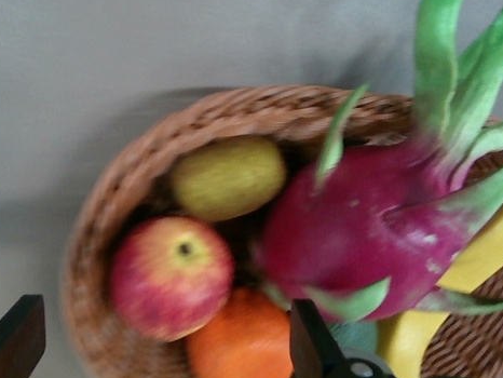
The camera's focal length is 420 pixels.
Please tell me the depth of the dragon fruit near (371, 221) as seen from the camera.
=> Around 20.7 centimetres
Whether the yellow fruit near (230, 176) is to the gripper's right. Reply YES or NO.
=> YES
Are you pointing at the dragon fruit near (371, 221) closely enough that the miss is under 5 centimetres? Reply YES or NO.
=> NO
What forward advance puts the fingertips level with the yellow fruit near (230, 176)?
=> Around 7.2 centimetres
What's the approach distance from the fingertips to the apple?
=> Around 6.7 centimetres
